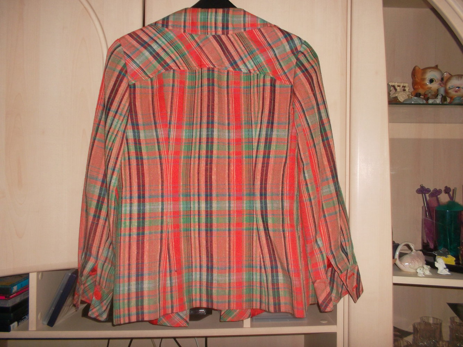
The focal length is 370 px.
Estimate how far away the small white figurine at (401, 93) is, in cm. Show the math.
Opposite edges: (388, 92), (411, 92)
Actual span ≈ 5.9 cm
Apparent span = 411 - 388 = 23 px
Depth = focal length * actual span / apparent span = 370 * 5.9 / 23 = 94.9 cm
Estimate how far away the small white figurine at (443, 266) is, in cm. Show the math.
Opposite edges: (436, 256), (447, 274)
Actual span ≈ 5.5 cm
Apparent span = sqrt((447 - 436)^2 + (274 - 256)^2) = 21 px
Depth = focal length * actual span / apparent span = 370 * 5.5 / 21 = 96.9 cm
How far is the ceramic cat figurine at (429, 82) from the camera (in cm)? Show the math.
Opposite edges: (426, 67), (426, 99)
Actual span ≈ 8.4 cm
Apparent span = 99 - 67 = 32 px
Depth = focal length * actual span / apparent span = 370 * 8.4 / 32 = 97.1 cm
